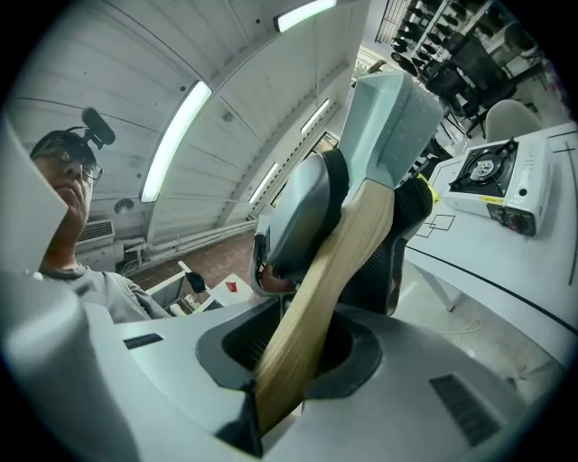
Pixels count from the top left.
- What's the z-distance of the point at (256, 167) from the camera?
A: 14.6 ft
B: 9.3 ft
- B
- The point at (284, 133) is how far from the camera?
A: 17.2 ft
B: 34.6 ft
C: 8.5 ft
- C
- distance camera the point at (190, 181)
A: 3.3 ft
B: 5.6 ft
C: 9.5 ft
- B
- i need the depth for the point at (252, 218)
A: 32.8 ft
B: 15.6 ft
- B
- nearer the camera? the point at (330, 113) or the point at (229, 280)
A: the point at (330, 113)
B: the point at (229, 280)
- B
